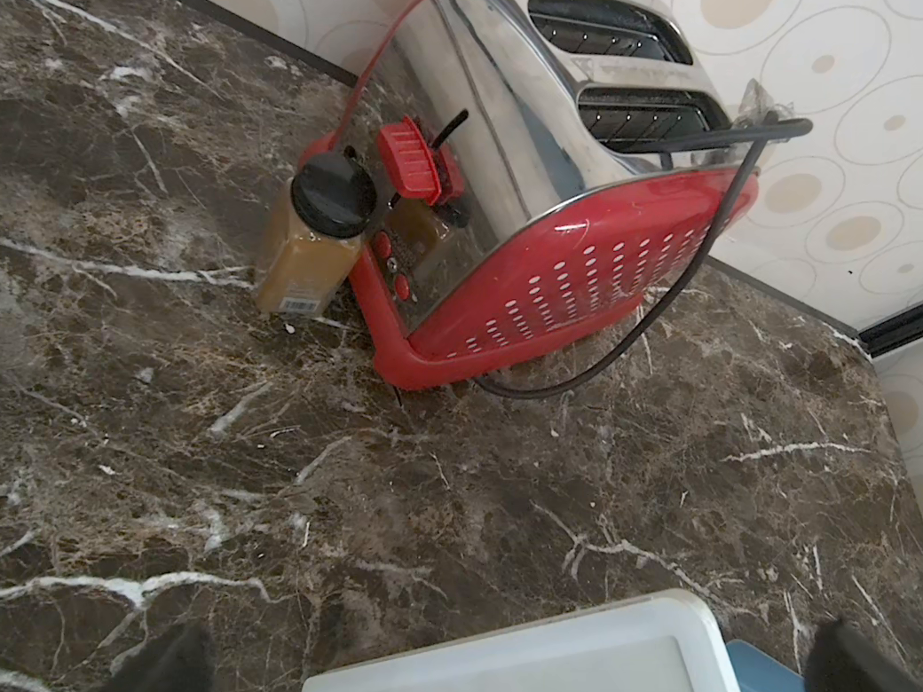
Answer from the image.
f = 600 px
(1) Work out how much the end effector should move sideways and vertically to point at the toaster seen at (533, 92). Measure in metres. Number only. Positive means right and up.
Solution: (0.014, 0.048)
